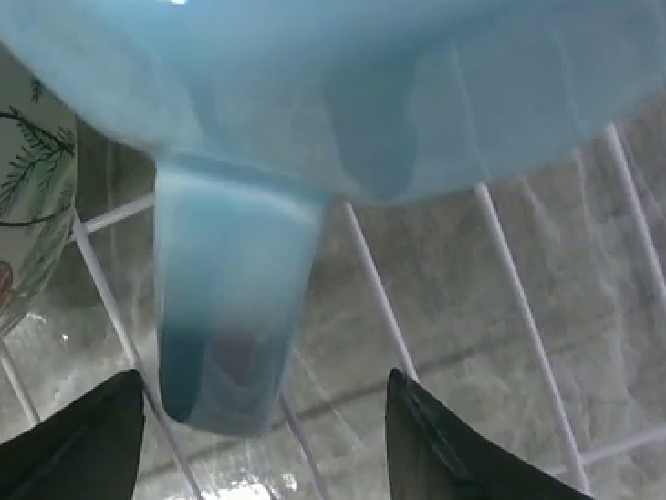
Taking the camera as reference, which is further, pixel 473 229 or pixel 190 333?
pixel 473 229

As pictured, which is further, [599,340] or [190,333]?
[599,340]

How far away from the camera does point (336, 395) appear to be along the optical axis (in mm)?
192

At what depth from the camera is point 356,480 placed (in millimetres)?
195

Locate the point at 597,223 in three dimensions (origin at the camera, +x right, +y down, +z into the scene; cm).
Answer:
(6.7, -0.6, 18.6)

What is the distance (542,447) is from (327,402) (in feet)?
0.195

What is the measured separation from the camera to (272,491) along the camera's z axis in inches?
7.71

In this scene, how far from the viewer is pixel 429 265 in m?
0.188

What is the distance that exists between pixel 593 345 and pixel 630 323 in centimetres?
1.1

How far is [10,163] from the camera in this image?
108 mm

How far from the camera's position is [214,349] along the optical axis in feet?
0.333

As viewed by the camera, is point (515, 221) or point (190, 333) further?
point (515, 221)

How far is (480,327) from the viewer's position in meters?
0.190

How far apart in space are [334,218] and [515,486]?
0.108 metres

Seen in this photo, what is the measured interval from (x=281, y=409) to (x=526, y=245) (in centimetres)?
7.8

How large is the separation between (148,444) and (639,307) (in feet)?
0.448

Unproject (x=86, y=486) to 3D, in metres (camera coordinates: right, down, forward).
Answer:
(-0.038, 0.036, 0.106)

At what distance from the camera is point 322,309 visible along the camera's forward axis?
190mm

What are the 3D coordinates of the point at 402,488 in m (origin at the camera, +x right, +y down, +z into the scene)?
(0.012, 0.043, 0.127)

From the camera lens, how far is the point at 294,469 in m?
0.195
